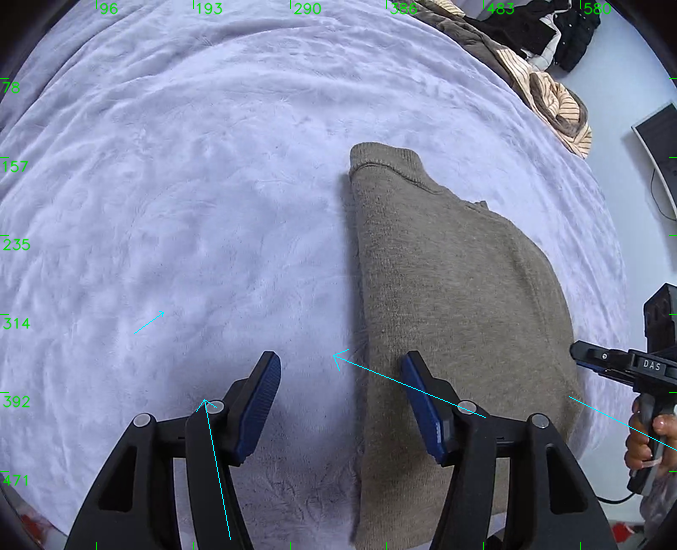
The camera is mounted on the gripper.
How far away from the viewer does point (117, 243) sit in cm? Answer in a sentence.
From where the picture was taken, point (117, 243) is about 13.7 cm away.
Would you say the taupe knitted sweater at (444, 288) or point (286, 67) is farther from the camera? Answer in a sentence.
Comparing point (286, 67) and the taupe knitted sweater at (444, 288), the more distant object is point (286, 67).
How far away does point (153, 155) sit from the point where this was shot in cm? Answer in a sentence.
From where the picture was taken, point (153, 155) is about 15.8 cm away.
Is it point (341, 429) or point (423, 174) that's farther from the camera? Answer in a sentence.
Of the two, point (341, 429) and point (423, 174), the farther is point (423, 174).
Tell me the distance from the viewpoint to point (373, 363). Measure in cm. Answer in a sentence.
Relative to the camera, point (373, 363) sits at a depth of 14.1 cm.
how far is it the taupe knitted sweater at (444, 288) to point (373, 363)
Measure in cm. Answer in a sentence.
A string stretched from the taupe knitted sweater at (444, 288) to point (373, 363) would measure 6.8 cm.
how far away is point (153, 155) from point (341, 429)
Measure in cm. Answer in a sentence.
Point (153, 155) lies at a distance from point (341, 429) of about 25.7 cm.
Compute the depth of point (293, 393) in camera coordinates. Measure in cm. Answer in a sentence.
The depth of point (293, 393) is 14.8 cm.
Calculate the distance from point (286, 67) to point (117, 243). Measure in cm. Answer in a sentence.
Point (117, 243) lies at a distance from point (286, 67) of about 25.1 cm.
